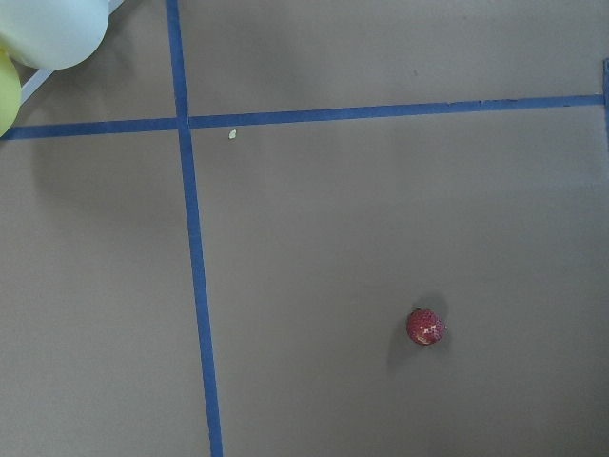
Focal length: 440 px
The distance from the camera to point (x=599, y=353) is 17 in.
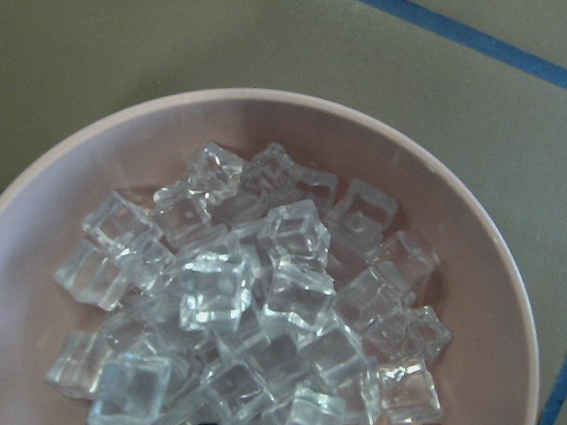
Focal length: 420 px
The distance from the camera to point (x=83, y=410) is 8 in.
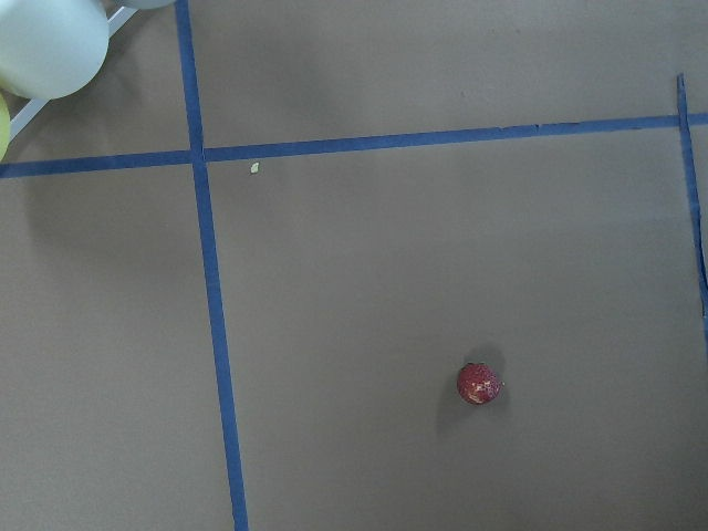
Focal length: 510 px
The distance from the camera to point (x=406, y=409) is 15 in.
